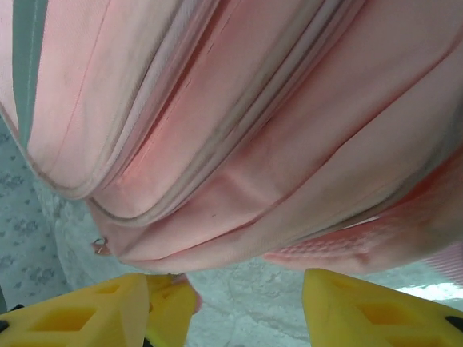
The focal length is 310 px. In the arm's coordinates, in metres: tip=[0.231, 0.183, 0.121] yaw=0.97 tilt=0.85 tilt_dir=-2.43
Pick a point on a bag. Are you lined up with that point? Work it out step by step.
Bag: pixel (230, 120)
Spot straight below the gripper: (299, 243)
Error right in the picture ≈ -0.023 m
Error up in the picture ≈ 0.046 m
Picture right, in the arm's axes = (cos(yaw), sin(yaw)) = (cos(0.97), sin(0.97)) = (0.565, 0.825)
Picture up, in the arm's axes = (-sin(yaw), cos(yaw)) = (-0.825, 0.565)
Move = error right * picture right + error up * picture up = -0.023 * (0.565, 0.825) + 0.046 * (-0.825, 0.565) = (-0.051, 0.007) m
Target = tip + move = (0.231, 0.183) + (-0.051, 0.007) = (0.180, 0.190) m
Distance to move = sqrt((-0.051)^2 + 0.007^2) = 0.051 m
Lined up (within 0.02 m)? 0.051 >= 0.02, so no
